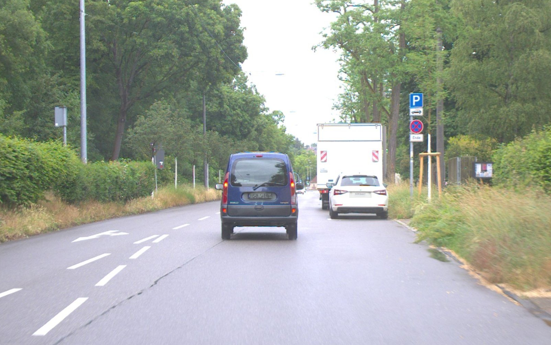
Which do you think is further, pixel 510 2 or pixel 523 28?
pixel 510 2

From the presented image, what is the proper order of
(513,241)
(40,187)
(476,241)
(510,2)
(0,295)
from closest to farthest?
(0,295)
(513,241)
(476,241)
(40,187)
(510,2)

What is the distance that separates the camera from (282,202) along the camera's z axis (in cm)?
2377

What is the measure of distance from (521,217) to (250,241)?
761cm

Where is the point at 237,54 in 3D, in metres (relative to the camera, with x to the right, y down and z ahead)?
(-2.57, -7.81, 78.82)

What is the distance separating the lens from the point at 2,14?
57422mm

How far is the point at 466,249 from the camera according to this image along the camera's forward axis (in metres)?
20.4

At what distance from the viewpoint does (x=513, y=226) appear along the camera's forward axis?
17201mm

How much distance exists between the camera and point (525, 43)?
5881 centimetres

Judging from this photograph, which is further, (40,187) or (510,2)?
(510,2)

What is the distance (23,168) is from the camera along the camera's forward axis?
1092 inches

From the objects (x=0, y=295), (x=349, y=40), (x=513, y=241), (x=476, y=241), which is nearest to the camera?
(x=0, y=295)

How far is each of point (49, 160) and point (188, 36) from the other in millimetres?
44000

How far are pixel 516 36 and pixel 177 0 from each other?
23.6m

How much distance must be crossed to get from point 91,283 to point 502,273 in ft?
17.4

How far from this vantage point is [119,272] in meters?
16.9

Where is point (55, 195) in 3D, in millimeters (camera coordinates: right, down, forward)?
(-6009, 636, 32259)

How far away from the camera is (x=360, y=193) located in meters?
36.4

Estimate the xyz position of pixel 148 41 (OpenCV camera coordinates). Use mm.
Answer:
(-8353, -8496, 77570)

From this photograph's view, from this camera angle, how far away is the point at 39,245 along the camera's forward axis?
23481mm

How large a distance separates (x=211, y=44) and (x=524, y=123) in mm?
24064

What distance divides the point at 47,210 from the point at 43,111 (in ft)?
115

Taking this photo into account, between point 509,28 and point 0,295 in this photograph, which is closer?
point 0,295
